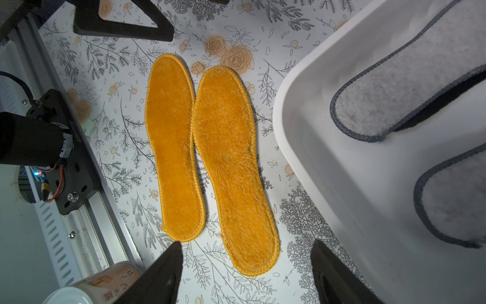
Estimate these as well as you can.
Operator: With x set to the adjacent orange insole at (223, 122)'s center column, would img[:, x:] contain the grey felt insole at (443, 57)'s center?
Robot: Yes.
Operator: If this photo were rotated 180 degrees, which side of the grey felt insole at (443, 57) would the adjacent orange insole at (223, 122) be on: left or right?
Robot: Right.
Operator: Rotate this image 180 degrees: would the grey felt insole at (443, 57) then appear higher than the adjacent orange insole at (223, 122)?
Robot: No.
